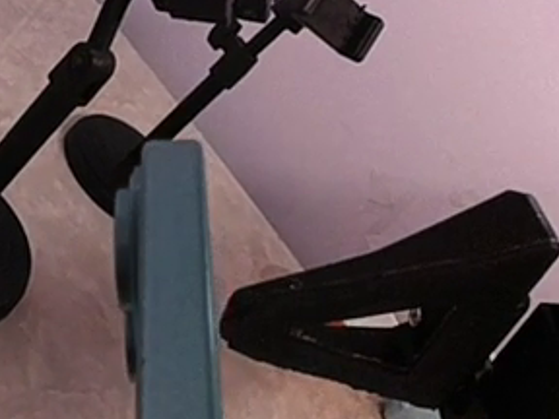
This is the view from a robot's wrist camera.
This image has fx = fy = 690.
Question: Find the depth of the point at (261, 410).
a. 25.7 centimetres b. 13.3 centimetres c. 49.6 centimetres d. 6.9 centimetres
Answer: c

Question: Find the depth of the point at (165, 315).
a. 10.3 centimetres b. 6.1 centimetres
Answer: b

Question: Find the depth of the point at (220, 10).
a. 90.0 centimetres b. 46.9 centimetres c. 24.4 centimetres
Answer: c

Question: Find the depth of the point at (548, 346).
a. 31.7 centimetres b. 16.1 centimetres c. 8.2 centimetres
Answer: b

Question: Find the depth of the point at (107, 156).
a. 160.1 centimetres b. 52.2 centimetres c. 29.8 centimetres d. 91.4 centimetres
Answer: b

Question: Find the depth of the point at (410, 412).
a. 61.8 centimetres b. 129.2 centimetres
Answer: a

